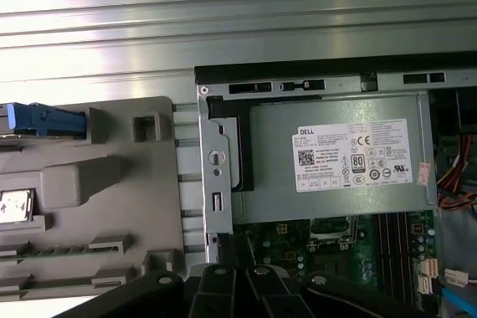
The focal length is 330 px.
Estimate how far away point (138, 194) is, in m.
0.365
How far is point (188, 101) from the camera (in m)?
0.376
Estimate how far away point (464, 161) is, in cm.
31.5
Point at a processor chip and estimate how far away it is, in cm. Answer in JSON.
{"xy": [14, 208], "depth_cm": 35.2}
